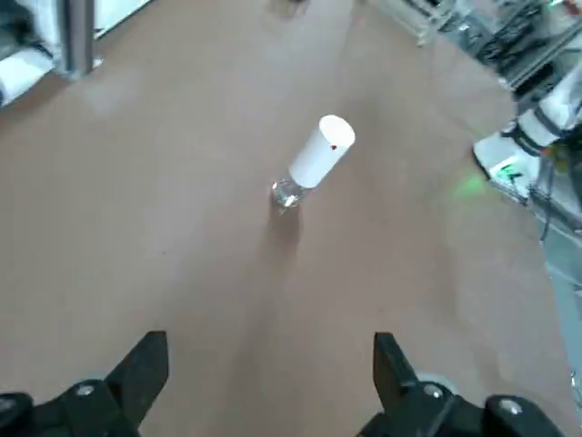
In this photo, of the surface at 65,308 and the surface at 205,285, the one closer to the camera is the surface at 65,308.
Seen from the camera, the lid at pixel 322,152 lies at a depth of 52 centimetres.
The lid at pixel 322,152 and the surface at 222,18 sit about 56 centimetres from each other.
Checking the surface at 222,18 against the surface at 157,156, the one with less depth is the surface at 157,156.
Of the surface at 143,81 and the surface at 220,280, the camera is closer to the surface at 220,280.
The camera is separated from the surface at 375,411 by 54 centimetres.
